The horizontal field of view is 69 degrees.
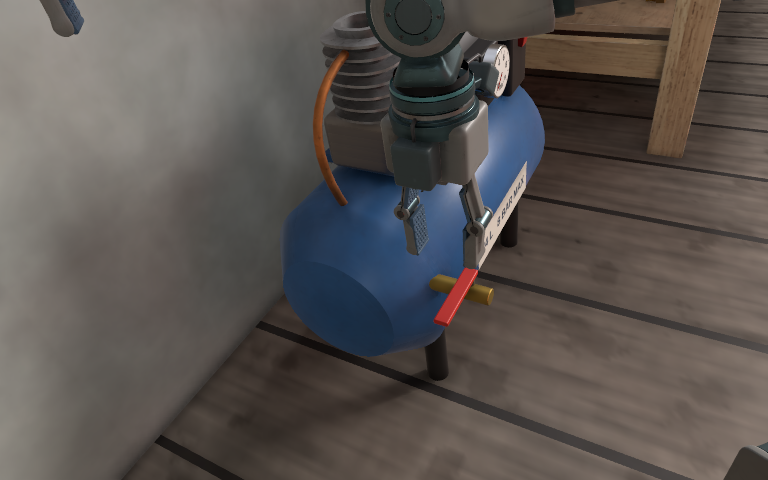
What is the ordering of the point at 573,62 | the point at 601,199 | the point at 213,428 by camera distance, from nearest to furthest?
1. the point at 213,428
2. the point at 601,199
3. the point at 573,62

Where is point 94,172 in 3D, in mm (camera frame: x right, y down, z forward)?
(-331, -77, 634)

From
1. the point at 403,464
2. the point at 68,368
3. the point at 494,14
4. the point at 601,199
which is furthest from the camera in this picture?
the point at 601,199

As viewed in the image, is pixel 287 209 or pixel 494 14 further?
pixel 287 209

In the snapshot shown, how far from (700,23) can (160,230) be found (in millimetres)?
982

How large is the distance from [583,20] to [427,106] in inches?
37.62

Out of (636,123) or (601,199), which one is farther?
(636,123)

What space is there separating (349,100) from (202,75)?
236 mm

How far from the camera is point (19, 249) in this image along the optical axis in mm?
580

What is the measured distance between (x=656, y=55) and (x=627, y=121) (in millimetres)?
240

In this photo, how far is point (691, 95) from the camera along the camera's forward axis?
108.3 centimetres

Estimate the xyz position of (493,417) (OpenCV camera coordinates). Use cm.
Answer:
(15.2, 24.6, 76.9)

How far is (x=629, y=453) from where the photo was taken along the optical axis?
27.79 inches

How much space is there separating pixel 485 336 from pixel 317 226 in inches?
14.56

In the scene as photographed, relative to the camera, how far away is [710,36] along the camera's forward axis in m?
1.006

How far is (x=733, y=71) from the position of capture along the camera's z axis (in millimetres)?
1430

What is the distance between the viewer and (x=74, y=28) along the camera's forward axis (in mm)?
327

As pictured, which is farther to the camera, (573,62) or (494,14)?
(573,62)

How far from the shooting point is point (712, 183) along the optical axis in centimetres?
109.5

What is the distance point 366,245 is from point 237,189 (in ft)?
1.021

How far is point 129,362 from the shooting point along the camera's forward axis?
738 mm

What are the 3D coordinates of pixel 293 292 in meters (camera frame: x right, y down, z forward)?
(-0.114, 0.066, 0.702)

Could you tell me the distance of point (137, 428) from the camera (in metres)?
0.776
